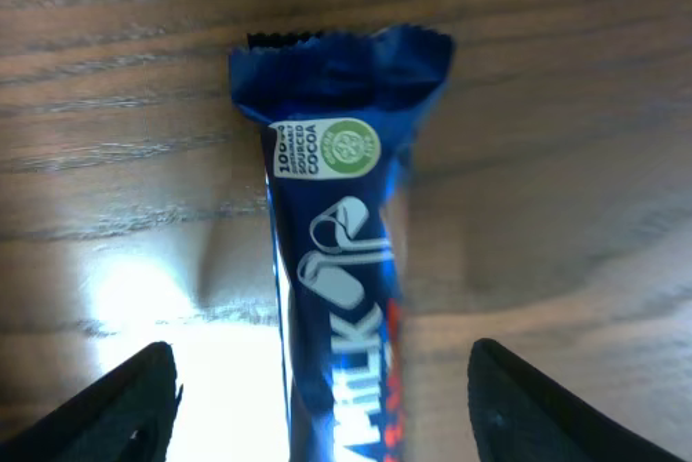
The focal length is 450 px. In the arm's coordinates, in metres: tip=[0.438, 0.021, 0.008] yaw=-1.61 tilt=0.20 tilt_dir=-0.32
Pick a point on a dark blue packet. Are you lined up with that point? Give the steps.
Dark blue packet: pixel (339, 90)
Spot straight below the gripper: (314, 377)
Gap right in the image ≈ 0.004 m
Gap up in the image ≈ 0.059 m
Image right, in the arm's axes = (cos(yaw), sin(yaw)) = (cos(-1.61), sin(-1.61)) = (-0.039, -0.999)
Image up, in the arm's axes = (-sin(yaw), cos(yaw)) = (0.999, -0.039)
Move = gap right × image right + gap up × image up = 0.004 × (-0.039, -0.999) + 0.059 × (0.999, -0.039) = (0.059, -0.006) m
Target = tip + move = (0.438, 0.021) + (0.059, -0.006) = (0.497, 0.015) m
Length of the move = √(0.059² + (-0.006)²) = 0.059 m
Lined up (within 0.02 m)? 0.059 ≥ 0.02, so no
